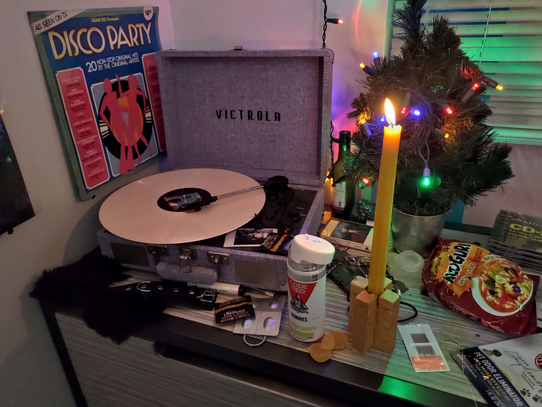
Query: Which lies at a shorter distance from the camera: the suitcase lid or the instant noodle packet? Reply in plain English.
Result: The nearer to the camera, of the suitcase lid and the instant noodle packet, is the instant noodle packet.
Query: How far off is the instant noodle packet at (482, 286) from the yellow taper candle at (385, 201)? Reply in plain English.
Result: The yellow taper candle at (385, 201) and the instant noodle packet at (482, 286) are 23.0 centimeters apart.
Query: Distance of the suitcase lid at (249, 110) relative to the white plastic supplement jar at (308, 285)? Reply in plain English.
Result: The distance of the white plastic supplement jar at (308, 285) from the suitcase lid at (249, 110) is about 46.2 centimeters.
